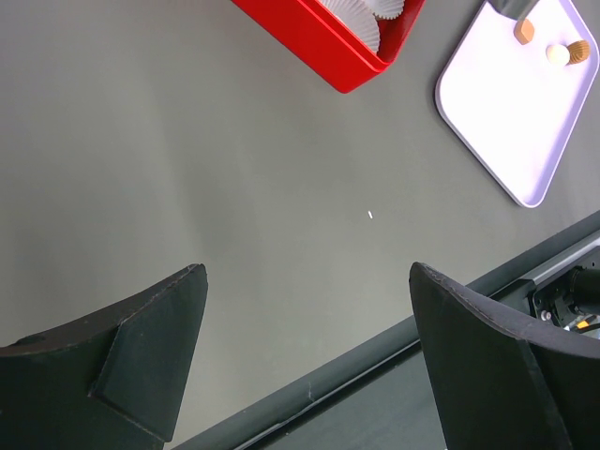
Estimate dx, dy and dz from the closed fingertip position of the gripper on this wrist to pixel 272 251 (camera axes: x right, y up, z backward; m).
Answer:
(-0.029, -0.004, -0.172)

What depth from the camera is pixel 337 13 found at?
335 millimetres

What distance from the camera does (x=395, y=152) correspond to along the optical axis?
0.384m

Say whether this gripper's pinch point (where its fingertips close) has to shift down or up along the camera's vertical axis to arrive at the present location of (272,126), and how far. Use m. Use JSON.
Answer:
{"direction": "up", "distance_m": 0.107}

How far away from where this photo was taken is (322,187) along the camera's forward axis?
0.345m

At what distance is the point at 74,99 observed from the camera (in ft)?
0.841

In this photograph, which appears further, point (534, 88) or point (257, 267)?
point (534, 88)

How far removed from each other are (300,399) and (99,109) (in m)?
0.298

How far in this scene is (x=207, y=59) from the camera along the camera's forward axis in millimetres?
299

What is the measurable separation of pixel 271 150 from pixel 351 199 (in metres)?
0.092

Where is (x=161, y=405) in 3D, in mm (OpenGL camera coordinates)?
(-41, -52, -104)

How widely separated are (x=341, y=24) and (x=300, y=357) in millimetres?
282

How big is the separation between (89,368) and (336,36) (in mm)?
291

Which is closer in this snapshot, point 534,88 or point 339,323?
point 339,323

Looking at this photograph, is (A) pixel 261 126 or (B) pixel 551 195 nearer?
(A) pixel 261 126

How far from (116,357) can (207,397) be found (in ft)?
0.794

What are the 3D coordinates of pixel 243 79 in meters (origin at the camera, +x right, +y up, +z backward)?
(-0.053, 0.125, -0.312)

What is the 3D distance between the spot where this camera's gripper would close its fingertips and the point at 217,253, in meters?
0.167

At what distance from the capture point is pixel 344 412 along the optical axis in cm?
34.8

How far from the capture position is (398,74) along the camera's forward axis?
0.389 m

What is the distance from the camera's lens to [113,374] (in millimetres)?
80

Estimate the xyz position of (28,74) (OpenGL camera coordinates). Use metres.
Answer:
(-0.187, 0.102, -0.245)

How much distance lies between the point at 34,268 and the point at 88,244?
36 mm

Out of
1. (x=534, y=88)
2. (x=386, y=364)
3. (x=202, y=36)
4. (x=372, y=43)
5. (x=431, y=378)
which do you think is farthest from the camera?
(x=534, y=88)

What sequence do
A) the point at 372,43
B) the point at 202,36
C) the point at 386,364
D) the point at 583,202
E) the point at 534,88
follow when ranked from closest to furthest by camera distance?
the point at 202,36 < the point at 372,43 < the point at 386,364 < the point at 534,88 < the point at 583,202

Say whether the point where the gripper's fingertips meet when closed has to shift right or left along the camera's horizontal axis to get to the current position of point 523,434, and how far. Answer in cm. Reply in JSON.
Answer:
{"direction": "right", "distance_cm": 4.3}

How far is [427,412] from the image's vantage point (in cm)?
39.1
